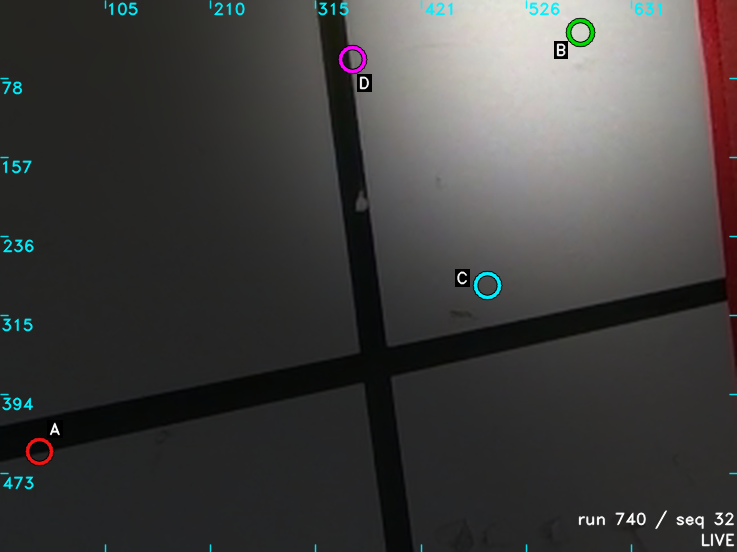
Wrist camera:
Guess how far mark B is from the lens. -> 0.136 m.
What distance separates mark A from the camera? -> 0.110 m.
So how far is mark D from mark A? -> 0.063 m.
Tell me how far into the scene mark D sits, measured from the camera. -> 0.122 m.
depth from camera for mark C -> 0.131 m.
